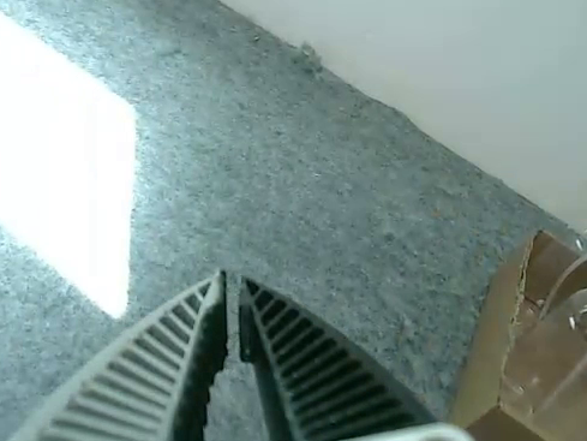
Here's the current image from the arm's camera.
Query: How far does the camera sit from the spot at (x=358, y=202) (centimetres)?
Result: roughly 40.9 cm
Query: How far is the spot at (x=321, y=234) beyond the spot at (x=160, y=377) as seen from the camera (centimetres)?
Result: roughly 28.2 cm
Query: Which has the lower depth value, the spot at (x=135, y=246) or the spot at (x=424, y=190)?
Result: the spot at (x=135, y=246)
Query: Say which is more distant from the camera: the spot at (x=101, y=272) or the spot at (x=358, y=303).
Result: the spot at (x=358, y=303)
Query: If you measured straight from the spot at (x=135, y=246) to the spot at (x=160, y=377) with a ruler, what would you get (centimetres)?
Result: roughly 22.1 cm
